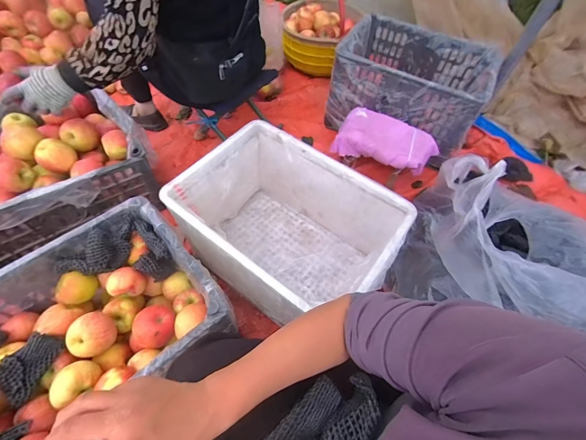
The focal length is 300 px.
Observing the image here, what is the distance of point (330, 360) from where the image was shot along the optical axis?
1.171 ft

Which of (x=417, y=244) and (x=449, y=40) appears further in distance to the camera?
(x=449, y=40)

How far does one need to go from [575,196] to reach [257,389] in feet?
4.748

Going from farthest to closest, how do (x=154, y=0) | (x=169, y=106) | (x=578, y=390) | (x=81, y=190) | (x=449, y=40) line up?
(x=169, y=106) > (x=449, y=40) > (x=81, y=190) > (x=154, y=0) > (x=578, y=390)

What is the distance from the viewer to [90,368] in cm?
53.5

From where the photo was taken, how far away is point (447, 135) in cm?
101.0

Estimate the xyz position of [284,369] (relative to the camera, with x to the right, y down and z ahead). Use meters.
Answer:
(-0.009, 0.170, 0.337)

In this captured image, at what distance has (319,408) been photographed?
374mm

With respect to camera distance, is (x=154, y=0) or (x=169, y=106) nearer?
(x=154, y=0)

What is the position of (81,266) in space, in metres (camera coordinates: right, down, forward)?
(-0.438, 0.096, 0.615)

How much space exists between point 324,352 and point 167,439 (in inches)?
7.14

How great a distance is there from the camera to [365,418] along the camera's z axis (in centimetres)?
34.7

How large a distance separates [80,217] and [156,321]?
1.388 feet

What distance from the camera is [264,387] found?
1.051 feet

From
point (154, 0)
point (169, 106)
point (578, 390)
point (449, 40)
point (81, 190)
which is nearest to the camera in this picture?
point (578, 390)

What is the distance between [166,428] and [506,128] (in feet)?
5.562

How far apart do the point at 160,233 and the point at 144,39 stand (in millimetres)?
414

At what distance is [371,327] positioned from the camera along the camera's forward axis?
319 millimetres

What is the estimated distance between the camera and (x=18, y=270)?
22.37 inches

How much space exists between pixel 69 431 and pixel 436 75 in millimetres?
1413

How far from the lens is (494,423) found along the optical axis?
183 millimetres

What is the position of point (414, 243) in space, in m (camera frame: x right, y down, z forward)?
(0.327, 0.064, 0.802)

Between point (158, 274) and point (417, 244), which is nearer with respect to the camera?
point (158, 274)
